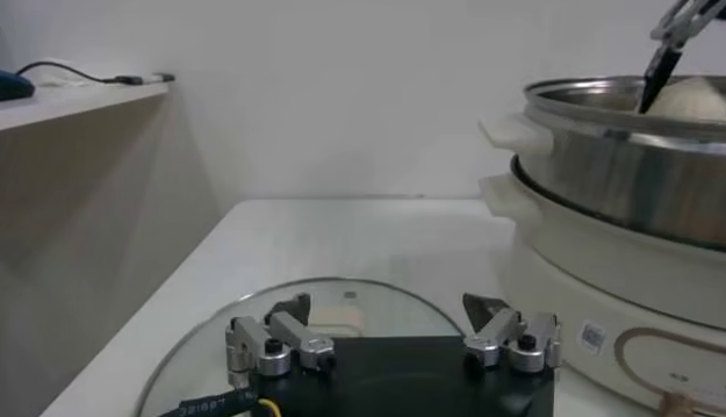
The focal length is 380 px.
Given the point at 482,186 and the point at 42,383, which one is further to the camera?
the point at 42,383

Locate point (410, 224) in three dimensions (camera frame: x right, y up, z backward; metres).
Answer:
(0.073, -0.025, -0.590)

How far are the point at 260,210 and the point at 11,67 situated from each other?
480mm

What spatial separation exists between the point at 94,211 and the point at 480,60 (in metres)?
0.756

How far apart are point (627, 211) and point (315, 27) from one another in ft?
1.656

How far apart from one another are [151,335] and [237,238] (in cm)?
20.0

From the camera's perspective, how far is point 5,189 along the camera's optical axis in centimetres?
73.0

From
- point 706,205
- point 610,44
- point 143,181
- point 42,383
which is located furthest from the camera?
point 42,383

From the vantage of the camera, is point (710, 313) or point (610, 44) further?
point (610, 44)

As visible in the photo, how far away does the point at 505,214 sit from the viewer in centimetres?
32.7

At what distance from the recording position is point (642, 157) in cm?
22.8

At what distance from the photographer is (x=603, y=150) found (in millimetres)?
247

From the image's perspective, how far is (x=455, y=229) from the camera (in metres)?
0.569

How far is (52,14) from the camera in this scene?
1.991ft

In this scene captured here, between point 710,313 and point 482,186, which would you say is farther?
point 482,186

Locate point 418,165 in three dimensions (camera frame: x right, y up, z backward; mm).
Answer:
(96, 74, -661)

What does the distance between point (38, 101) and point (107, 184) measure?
0.302 m

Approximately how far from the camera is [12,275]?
816 millimetres

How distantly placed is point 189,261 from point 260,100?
11.26 inches

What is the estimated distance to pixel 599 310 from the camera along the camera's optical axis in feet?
0.919

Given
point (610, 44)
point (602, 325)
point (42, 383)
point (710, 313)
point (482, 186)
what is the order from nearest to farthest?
point (710, 313)
point (602, 325)
point (482, 186)
point (610, 44)
point (42, 383)

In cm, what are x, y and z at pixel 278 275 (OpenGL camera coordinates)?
(-10.5, -8.3, -47.4)

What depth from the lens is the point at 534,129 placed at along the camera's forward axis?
297 millimetres
